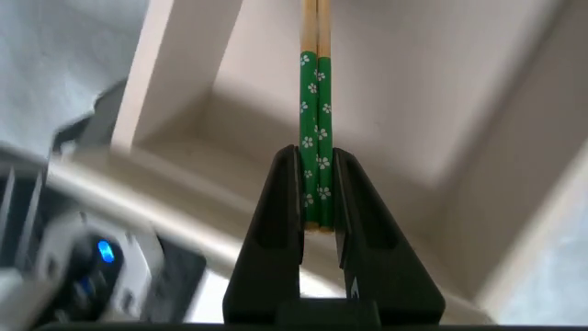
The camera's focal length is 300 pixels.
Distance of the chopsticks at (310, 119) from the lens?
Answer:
125mm.
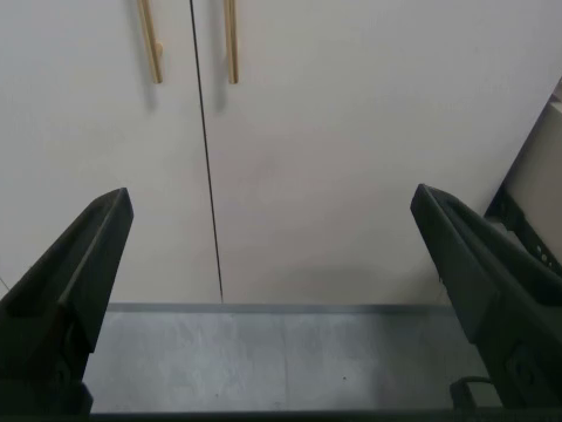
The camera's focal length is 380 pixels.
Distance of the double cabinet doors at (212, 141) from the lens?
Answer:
482mm.
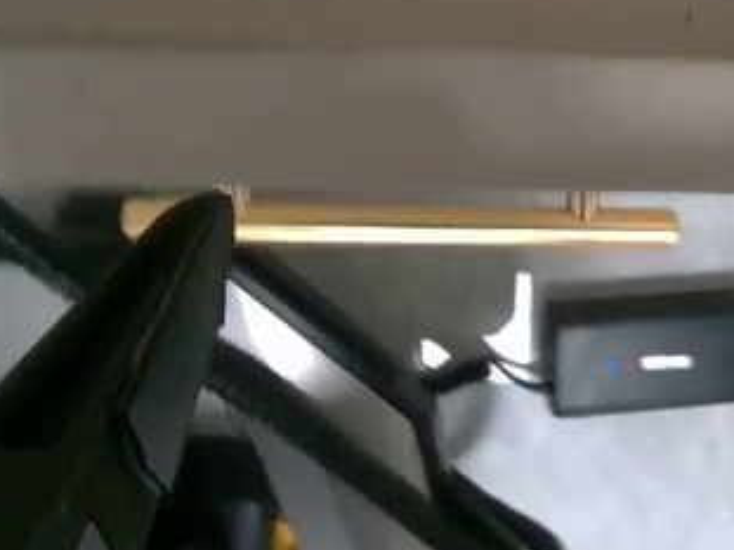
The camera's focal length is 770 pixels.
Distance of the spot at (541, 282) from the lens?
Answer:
684mm.
